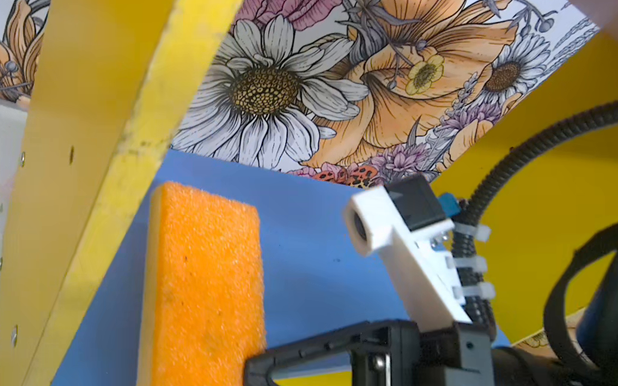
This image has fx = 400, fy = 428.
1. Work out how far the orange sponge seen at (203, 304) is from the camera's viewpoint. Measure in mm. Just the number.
203
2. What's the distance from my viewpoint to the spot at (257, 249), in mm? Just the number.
246
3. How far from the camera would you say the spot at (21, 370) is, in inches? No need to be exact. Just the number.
6
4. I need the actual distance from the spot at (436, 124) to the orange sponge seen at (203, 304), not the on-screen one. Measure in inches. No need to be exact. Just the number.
26
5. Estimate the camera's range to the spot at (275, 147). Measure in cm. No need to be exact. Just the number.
69
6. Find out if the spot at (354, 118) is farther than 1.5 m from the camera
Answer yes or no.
No
